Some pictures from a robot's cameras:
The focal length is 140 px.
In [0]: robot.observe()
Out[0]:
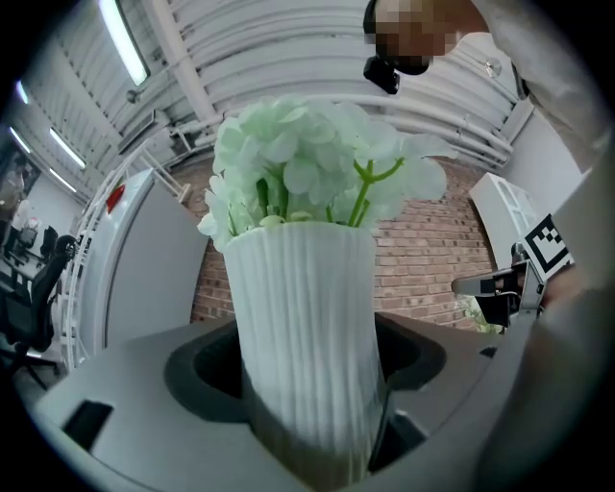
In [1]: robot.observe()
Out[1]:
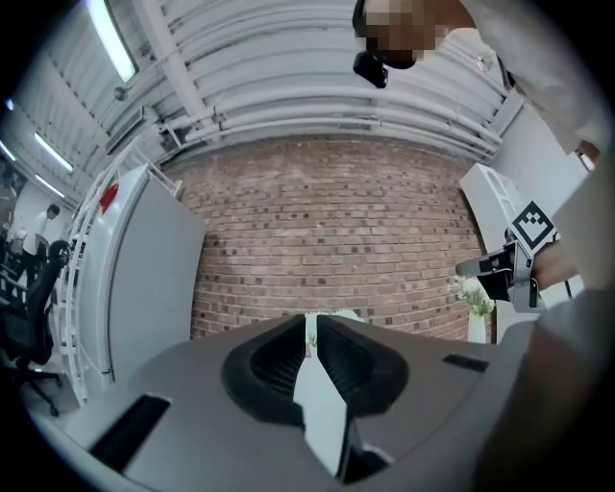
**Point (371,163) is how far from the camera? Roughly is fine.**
107 cm

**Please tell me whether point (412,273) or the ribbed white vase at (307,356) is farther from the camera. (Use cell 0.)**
point (412,273)

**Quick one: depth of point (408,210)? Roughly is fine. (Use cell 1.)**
90 cm

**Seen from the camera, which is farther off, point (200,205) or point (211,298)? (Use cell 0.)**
point (200,205)

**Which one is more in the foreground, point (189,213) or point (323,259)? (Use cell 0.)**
point (323,259)

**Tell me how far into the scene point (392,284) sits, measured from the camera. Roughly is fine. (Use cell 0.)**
72 cm

